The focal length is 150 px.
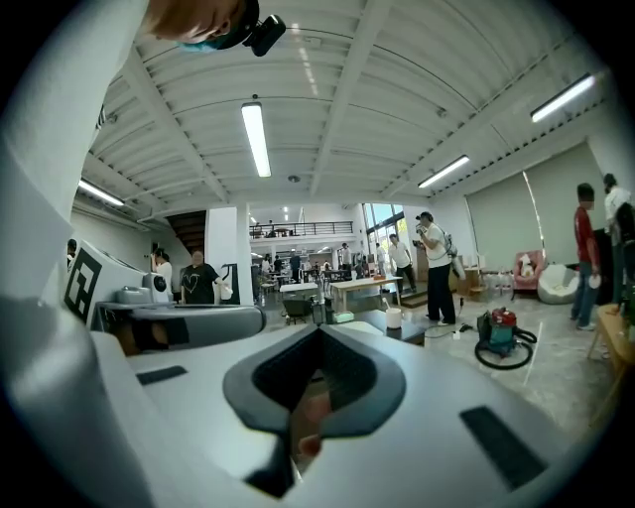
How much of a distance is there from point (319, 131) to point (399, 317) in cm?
214.3

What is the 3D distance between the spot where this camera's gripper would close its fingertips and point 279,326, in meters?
2.931

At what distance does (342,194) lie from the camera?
10.785ft

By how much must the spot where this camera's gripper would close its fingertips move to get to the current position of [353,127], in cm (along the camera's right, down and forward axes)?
(47.2, -165.3, 145.2)

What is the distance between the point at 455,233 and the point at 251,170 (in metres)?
4.933

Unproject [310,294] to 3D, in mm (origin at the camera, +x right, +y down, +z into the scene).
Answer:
(-133, 767, 2682)

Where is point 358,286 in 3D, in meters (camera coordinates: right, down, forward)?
(0.738, 0.604, 2.581)

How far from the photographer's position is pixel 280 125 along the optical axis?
4.760 feet

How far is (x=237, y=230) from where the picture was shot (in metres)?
2.757

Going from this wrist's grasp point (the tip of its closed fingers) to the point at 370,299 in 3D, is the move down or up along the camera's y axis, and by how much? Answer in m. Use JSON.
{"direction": "down", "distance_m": 1.024}

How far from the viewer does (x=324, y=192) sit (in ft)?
10.522

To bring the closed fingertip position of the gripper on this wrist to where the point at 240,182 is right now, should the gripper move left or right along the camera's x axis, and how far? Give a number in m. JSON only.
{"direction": "left", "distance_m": 1.430}

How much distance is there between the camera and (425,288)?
132.96 inches

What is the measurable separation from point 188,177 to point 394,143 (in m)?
3.384

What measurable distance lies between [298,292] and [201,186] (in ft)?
9.039

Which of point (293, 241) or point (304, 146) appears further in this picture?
point (293, 241)

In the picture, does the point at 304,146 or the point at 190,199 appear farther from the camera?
the point at 190,199

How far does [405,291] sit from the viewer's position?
3.448 metres

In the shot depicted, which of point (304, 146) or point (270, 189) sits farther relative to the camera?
point (270, 189)

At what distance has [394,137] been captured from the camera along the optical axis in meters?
1.692

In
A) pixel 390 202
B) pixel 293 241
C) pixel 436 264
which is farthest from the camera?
pixel 293 241

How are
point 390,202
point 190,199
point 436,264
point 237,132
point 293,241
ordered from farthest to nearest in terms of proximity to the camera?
point 293,241 → point 390,202 → point 190,199 → point 436,264 → point 237,132

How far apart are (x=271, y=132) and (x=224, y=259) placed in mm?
2895

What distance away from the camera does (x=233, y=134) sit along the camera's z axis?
1.427 meters

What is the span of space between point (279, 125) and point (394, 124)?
1465 mm

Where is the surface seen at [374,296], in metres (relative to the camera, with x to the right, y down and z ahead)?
(1.331, 1.019, 3.281)

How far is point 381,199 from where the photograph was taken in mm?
3465
